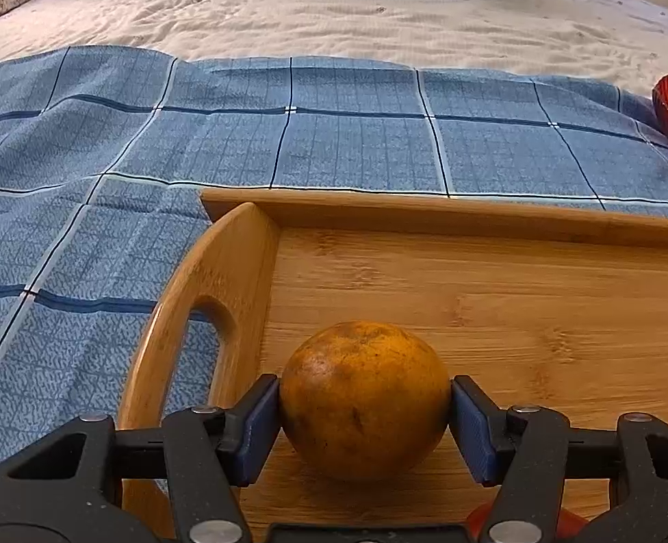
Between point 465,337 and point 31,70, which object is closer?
point 465,337

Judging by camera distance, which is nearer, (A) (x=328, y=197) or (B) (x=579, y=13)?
(A) (x=328, y=197)

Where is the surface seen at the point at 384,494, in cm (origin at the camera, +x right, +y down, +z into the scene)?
(1.6, 7.6, 16.3)

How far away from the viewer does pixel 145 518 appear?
0.125 meters

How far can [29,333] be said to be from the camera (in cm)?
20.7

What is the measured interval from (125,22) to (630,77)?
0.719 meters

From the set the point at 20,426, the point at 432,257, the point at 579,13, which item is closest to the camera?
the point at 20,426

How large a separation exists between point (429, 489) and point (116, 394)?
0.127 meters

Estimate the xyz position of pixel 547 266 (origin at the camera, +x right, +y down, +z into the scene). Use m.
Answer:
(0.111, -0.002, 0.251)

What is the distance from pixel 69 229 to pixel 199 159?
10.1 centimetres

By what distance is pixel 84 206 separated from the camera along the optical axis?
0.908 feet

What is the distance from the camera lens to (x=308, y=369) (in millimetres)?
136

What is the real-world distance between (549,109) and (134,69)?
1.217 feet

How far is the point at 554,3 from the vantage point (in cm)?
85.7

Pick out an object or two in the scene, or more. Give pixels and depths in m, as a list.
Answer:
- blue checked cloth (28, 240): 0.250 m
- wooden tray (480, 220): 0.262 m

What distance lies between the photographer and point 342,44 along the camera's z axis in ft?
1.804

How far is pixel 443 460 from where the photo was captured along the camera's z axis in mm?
172

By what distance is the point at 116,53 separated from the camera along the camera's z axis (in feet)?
1.341
